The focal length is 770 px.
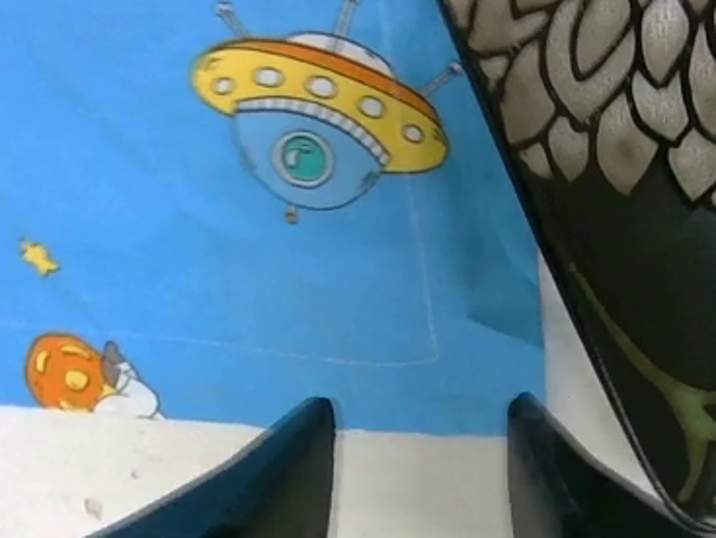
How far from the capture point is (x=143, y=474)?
0.836 ft

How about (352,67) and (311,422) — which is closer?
(311,422)

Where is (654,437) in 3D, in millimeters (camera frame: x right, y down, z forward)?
(64, 37, 160)

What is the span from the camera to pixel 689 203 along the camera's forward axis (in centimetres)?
15.5

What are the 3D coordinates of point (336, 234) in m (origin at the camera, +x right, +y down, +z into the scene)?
(-0.005, -0.008, 0.193)

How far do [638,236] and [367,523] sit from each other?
128 mm

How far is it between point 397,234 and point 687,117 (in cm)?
7.2

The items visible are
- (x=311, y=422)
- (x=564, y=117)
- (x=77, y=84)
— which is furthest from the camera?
(x=77, y=84)

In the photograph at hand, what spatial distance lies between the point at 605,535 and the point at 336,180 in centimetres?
12.4

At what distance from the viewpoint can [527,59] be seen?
14.5 centimetres

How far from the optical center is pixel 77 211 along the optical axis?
215 millimetres

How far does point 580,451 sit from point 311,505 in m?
0.042

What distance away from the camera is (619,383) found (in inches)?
6.21

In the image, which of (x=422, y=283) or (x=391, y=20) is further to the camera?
(x=422, y=283)

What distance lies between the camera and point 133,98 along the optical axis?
0.195m

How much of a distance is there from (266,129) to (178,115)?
0.023 metres

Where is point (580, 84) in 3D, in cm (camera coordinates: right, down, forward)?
(4.3, -3.6, 14.8)

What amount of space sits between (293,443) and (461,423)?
9.9 cm

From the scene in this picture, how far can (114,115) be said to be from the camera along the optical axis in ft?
0.652

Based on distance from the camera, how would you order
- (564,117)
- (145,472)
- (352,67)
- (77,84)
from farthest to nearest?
(145,472) → (77,84) → (352,67) → (564,117)

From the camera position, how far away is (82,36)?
19.2 cm

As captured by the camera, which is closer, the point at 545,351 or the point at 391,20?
the point at 391,20

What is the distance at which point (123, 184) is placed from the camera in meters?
0.207
